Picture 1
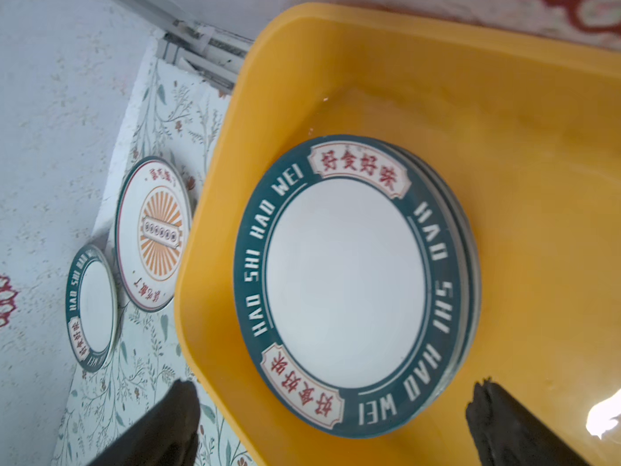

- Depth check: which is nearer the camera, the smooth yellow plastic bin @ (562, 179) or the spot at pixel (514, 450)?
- the spot at pixel (514, 450)
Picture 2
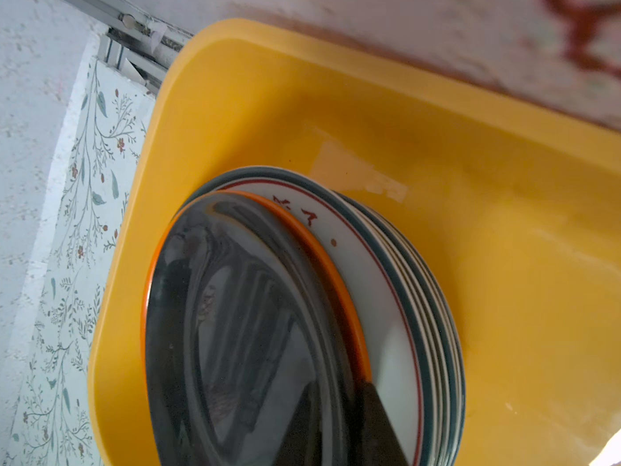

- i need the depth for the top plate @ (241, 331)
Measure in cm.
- The depth is 12.2 cm.
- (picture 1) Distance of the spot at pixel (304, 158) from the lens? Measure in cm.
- Depth: 20.5 cm.
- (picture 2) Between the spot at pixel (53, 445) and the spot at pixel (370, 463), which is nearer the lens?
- That would be the spot at pixel (370, 463).
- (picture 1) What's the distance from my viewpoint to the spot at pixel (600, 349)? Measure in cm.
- 13.8 cm.
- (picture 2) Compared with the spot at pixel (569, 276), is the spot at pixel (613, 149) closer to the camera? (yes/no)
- yes
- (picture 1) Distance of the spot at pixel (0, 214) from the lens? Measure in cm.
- Approximately 45.1 cm.
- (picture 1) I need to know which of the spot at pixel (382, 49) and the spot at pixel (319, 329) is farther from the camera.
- I'd go with the spot at pixel (319, 329).
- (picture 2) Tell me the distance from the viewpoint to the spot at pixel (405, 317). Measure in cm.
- 10.7 cm, roughly.
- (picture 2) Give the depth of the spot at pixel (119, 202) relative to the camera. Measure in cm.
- The spot at pixel (119, 202) sits about 33.5 cm away.
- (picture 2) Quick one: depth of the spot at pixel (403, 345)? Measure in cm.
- Somewhere near 10.6 cm.
